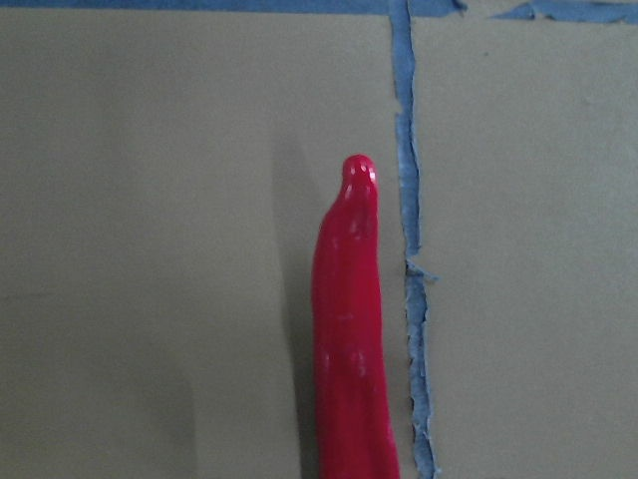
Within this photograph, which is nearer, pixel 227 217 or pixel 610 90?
pixel 227 217

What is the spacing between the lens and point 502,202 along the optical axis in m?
0.189

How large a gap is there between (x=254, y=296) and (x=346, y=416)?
0.177 feet

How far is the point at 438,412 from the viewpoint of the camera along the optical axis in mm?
178

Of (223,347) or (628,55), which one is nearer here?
(223,347)

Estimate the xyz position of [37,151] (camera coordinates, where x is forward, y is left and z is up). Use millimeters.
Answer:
(172, 105, 34)

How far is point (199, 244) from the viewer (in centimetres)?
17.5

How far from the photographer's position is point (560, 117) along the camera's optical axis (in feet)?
0.642

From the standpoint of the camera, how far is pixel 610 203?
19.5cm

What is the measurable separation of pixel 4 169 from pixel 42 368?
2.92 inches

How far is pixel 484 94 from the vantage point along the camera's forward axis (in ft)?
0.632

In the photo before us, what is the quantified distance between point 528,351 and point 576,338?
0.021 m

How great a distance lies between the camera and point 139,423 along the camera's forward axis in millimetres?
166

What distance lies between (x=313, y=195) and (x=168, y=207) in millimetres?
55

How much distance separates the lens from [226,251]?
0.575ft

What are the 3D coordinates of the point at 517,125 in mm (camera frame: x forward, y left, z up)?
(193, -82, 49)

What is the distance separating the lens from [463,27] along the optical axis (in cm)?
19.5

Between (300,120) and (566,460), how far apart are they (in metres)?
0.171

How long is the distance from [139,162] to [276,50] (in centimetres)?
7.0

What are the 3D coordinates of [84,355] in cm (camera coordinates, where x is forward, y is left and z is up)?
(16.7, 8.5, -4.1)
